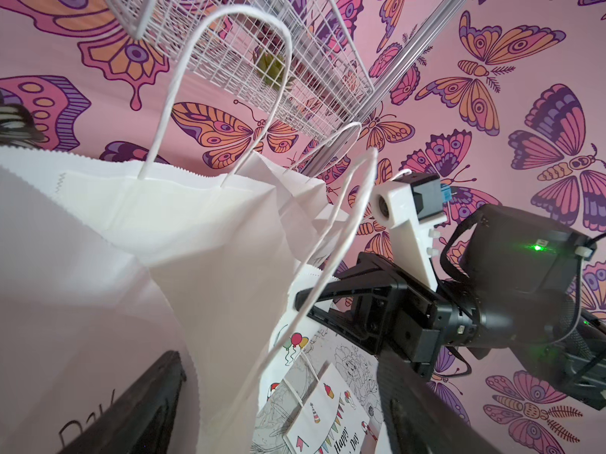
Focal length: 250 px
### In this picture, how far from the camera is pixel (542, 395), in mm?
The depth is 607mm.

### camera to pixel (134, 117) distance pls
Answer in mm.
Looks like 319mm.

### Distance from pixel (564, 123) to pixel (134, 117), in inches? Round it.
About 31in.

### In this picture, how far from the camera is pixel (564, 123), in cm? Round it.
That's 56cm.

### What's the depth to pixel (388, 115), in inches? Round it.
It's about 28in away.

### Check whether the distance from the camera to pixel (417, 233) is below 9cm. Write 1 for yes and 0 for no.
0

